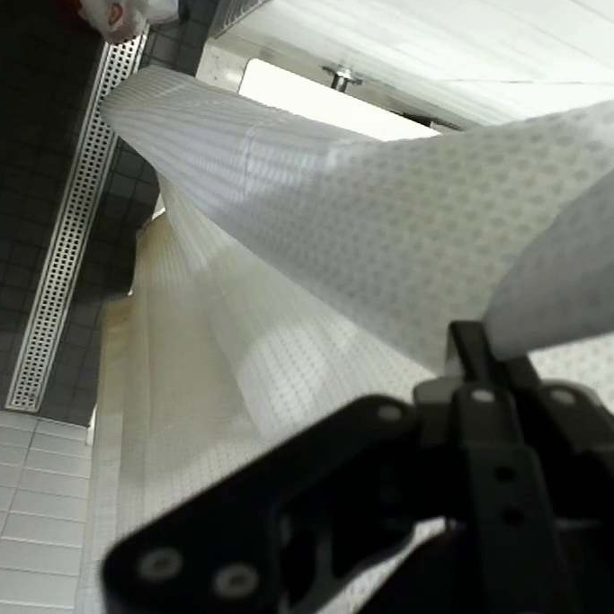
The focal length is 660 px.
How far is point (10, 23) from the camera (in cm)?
124.8
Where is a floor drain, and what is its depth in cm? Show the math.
Location: (72, 226)
Edge pixels: (18, 410), (125, 43)
Size in pixels = sqrt((125 - 18)^2 + (410 - 43)^2) = 382 px
True size: about 84.2 cm
Depth = focal length * true size / size in pixels = 660 * 84.2 / 382 = 145.5 cm
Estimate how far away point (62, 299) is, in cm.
144.2
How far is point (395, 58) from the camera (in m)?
0.767
